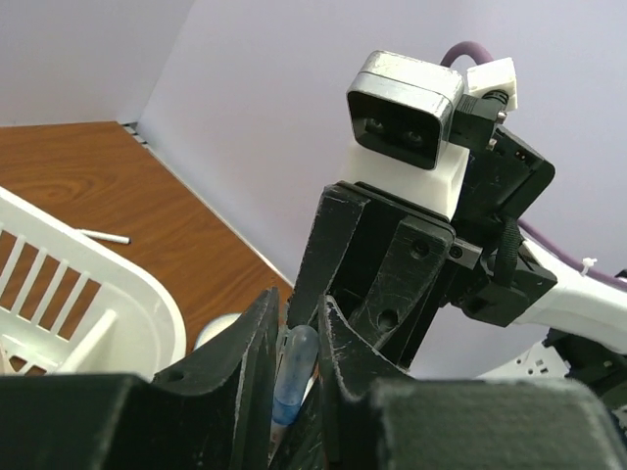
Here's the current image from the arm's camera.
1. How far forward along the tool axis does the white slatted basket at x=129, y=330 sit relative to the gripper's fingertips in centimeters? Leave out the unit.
11.3
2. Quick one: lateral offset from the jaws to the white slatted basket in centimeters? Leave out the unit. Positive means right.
-18.9
